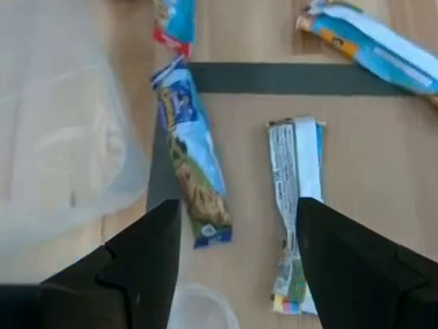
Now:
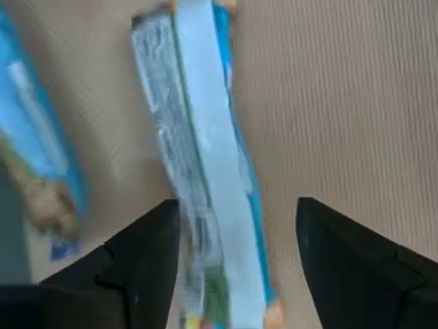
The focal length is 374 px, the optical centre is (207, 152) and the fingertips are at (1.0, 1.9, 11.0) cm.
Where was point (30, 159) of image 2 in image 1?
[210, 181]
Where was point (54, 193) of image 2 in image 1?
[221, 201]
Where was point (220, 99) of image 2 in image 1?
[315, 169]
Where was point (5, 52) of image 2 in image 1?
[203, 126]
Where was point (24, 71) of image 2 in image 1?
[211, 138]
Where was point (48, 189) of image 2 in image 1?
[219, 198]
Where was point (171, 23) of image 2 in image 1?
[293, 128]
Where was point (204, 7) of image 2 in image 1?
[310, 123]
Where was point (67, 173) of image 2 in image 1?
[226, 192]
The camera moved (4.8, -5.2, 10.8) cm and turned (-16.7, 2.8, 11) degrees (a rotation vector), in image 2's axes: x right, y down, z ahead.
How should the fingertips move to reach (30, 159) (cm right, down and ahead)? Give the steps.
Match in image 1: (210, 181)
Lens distortion: small
Without the rotation = (210, 181) rotated by (16.7, -2.8, -11) degrees = (187, 72)
Shift in x = 187 - 30 = 157 px
Pixels from centre = 187 - 207 = -20 px
Depth = (focal length * move right - pixels from centre * move ahead) / shift = (374 * 4.8 - (-20) * 10.8) / 157 = (1795.2 - (-216)) / 157 = 2011.2 / 157 = 12.8 cm
Right of the camera = (x - centre x) * depth / focal length = (30 - 207) * 12.8 / 374 = -6.1 cm
Down from the camera = (y - centre y) * depth / focal length = (159 - 152) * 12.8 / 374 = 0.2 cm
From the fingertips = (right, down, depth) - fingertips = (-6.1, 0.2, 12.8) - (1.0, 1.9, 11.0) = (-7.1, -1.7, 1.8) cm
Would closing now pinch that exact spot? no
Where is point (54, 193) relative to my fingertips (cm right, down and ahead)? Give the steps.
Match in image 1: (221, 201)
Lens distortion: small
Without the rotation = (221, 201) rotated by (16.7, -2.8, -11) degrees = (201, 90)
Shift in x = 201 - 54 = 147 px
Pixels from centre = 201 - 207 = -6 px
Depth = (focal length * move right - pixels from centre * move ahead) / shift = (374 * 4.8 - (-6) * 10.8) / 147 = (1795.2 - (-64.8)) / 147 = 1860 / 147 = 12.7 cm
Right of the camera = (x - centre x) * depth / focal length = (54 - 207) * 12.7 / 374 = -5.2 cm
Down from the camera = (y - centre y) * depth / focal length = (193 - 152) * 12.7 / 374 = 1.4 cm
From the fingertips = (right, down, depth) - fingertips = (-5.2, 1.4, 12.7) - (1.0, 1.9, 11.0) = (-6.2, -0.5, 1.7) cm
Would closing now pinch that exact spot? no
